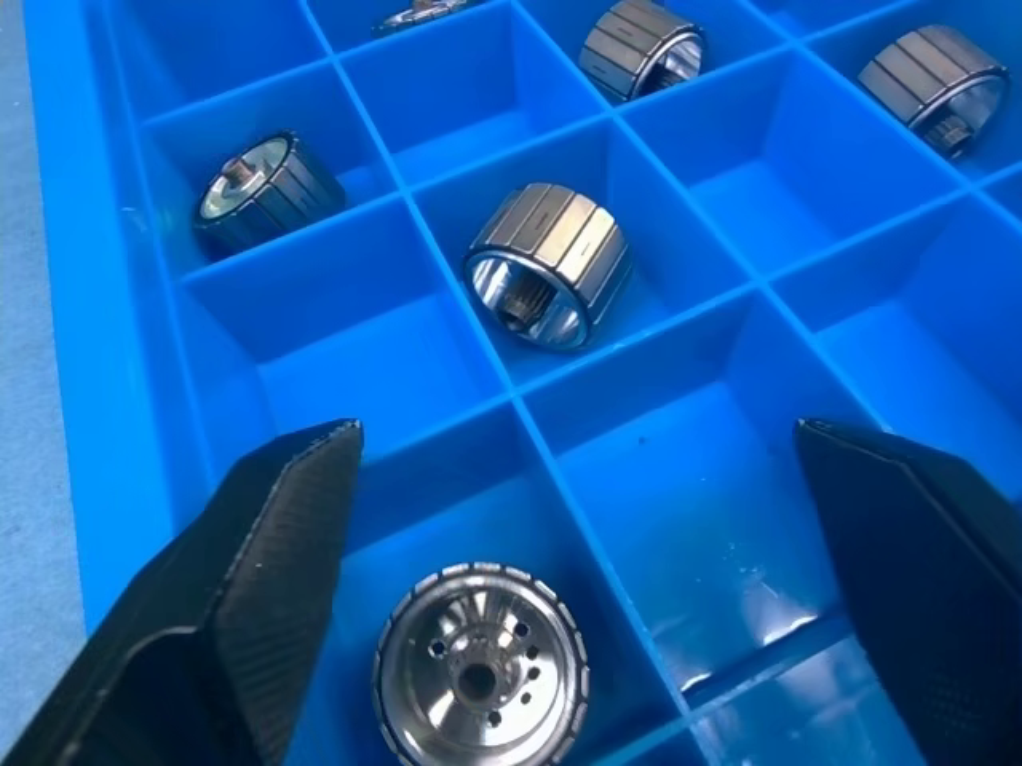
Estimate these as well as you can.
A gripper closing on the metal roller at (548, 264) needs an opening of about 0.033m.
